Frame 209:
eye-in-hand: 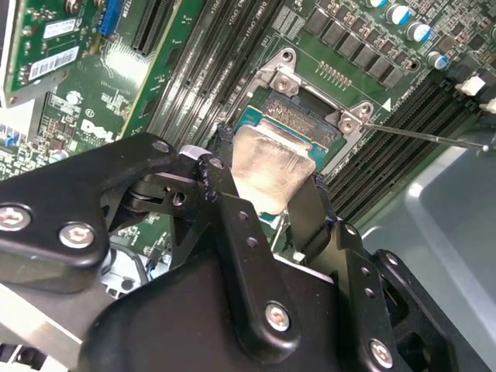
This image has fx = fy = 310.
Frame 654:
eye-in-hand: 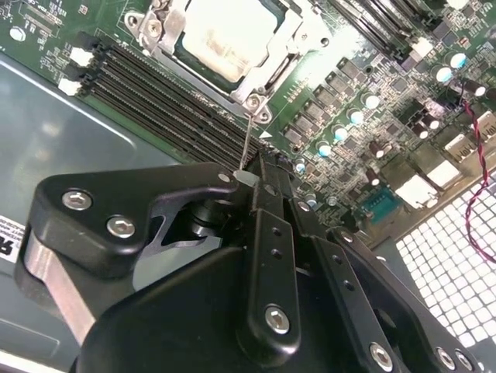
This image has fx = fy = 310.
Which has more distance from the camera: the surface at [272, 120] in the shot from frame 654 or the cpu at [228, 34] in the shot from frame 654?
The surface at [272, 120] in the shot from frame 654

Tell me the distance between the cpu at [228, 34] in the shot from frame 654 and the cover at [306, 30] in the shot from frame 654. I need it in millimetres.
About 43 millimetres

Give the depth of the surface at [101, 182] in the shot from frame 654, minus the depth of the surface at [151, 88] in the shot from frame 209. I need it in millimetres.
-72 millimetres

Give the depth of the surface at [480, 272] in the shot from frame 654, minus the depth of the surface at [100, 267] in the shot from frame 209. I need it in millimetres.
91 millimetres

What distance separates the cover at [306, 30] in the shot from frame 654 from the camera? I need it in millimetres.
About 169 millimetres

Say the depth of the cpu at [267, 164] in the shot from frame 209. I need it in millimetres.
About 145 millimetres

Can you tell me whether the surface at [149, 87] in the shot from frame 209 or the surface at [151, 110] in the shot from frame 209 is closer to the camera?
The surface at [149, 87] in the shot from frame 209

